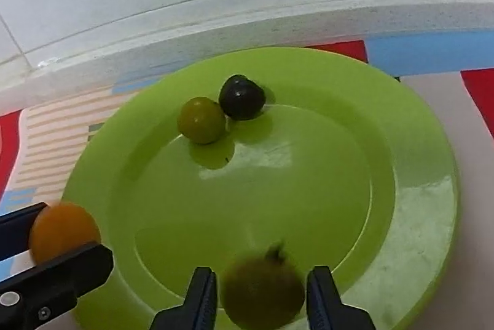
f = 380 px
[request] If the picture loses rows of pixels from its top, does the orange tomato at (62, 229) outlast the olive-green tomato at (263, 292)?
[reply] no
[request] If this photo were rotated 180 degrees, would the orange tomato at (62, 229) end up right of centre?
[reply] yes
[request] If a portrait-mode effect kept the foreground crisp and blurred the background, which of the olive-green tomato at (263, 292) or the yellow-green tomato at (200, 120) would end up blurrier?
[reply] the yellow-green tomato
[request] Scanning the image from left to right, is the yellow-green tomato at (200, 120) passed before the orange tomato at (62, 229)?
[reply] no
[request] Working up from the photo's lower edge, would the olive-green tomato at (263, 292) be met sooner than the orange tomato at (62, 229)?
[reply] yes
